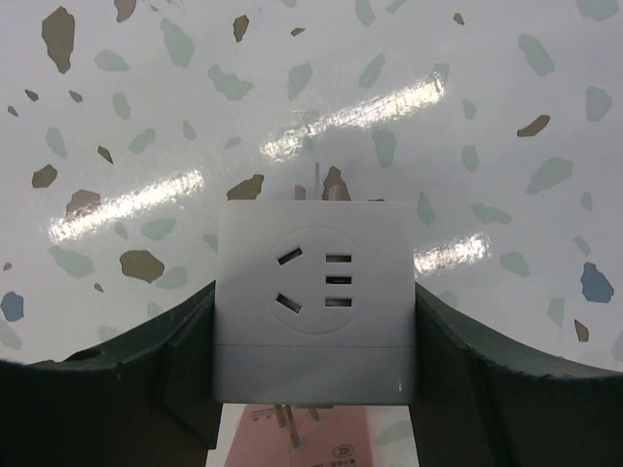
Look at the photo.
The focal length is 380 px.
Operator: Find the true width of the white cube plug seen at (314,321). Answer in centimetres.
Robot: I'd put it at 5.9cm.
